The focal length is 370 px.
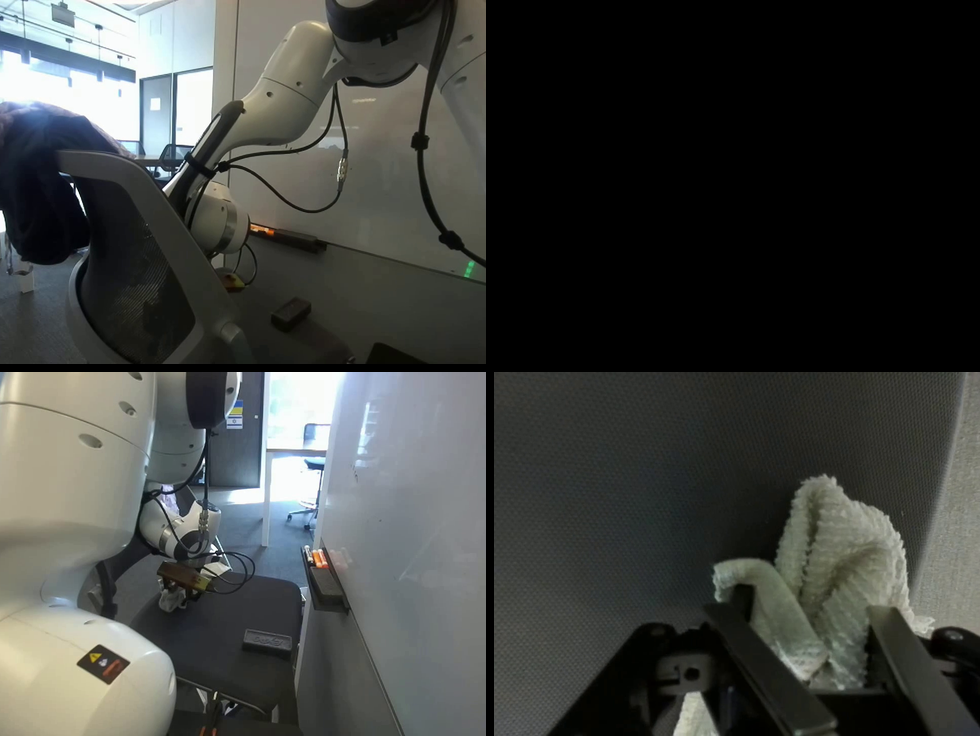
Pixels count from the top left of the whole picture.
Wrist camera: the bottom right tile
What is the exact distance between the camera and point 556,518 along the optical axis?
12.6cm

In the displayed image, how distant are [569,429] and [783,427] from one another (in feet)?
0.255

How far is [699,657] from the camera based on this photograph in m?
0.115

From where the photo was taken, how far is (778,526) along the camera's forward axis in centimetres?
15.9

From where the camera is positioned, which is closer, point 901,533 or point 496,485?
point 496,485

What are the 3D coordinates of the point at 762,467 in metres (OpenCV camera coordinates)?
(0.010, -0.034, 0.148)

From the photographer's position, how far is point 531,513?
0.123 metres

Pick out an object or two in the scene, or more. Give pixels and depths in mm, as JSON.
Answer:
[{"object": "towel", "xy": [852, 548], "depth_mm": 135}]

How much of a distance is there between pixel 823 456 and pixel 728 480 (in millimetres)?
42

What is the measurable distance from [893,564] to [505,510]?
13.3cm

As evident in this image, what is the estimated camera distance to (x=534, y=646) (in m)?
0.138

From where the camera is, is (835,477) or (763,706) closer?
(763,706)

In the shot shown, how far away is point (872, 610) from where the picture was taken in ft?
0.406

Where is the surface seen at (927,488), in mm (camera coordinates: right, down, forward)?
(90, -31, 180)

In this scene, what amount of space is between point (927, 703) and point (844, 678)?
3.9cm

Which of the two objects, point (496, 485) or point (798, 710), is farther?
point (496, 485)

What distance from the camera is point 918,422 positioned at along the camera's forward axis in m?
0.168

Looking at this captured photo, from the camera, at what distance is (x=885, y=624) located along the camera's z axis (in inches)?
4.68
